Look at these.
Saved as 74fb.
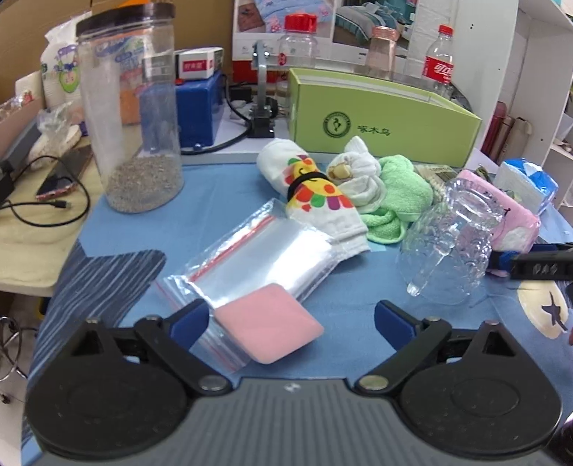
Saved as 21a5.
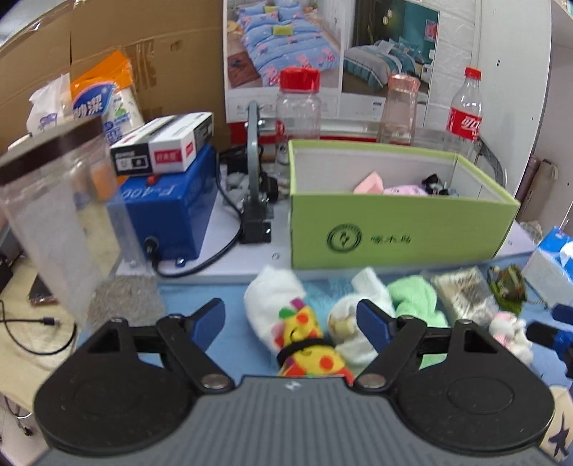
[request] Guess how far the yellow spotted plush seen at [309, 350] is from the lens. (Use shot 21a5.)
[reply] Around 18.2 cm
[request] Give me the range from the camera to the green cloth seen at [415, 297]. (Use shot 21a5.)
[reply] Around 20.8 cm
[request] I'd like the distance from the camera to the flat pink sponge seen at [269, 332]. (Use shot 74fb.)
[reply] Around 14.1 cm
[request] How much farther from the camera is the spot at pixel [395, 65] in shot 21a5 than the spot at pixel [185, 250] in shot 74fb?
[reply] 18.5 cm
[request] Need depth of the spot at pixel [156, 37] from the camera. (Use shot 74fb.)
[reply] Around 16.6 cm
